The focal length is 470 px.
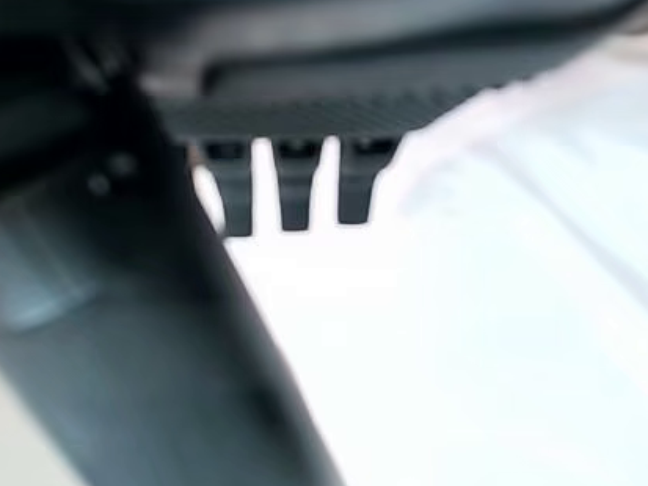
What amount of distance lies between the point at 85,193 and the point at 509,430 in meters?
0.27

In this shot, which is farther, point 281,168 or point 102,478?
point 281,168

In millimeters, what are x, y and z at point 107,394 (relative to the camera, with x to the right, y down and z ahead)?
(-30, 21, 65)

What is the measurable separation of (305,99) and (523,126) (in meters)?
0.23

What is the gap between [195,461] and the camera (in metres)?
0.07

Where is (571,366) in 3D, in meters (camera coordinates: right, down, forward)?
(0.126, 0.063, 0.252)

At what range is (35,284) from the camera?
0.190ft

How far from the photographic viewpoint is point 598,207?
0.24 m

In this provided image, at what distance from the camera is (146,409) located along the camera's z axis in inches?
2.59

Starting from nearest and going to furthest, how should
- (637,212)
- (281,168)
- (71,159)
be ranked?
(71,159) → (281,168) → (637,212)

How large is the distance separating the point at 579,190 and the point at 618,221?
23mm

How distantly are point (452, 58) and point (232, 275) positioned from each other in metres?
0.04

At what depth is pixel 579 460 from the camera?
25.2cm

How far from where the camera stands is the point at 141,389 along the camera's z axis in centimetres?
6.5

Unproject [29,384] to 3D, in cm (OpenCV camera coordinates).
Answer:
(-4.2, 2.0, 6.5)

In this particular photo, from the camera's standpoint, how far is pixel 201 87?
0.06 metres

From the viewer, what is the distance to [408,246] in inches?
11.98

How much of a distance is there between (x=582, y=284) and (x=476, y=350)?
0.07 meters

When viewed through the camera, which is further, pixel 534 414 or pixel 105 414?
pixel 534 414

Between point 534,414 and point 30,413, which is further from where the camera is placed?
point 534,414

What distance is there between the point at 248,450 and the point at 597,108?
0.845ft

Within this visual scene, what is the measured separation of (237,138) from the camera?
0.08m

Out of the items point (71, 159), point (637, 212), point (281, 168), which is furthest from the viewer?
point (637, 212)
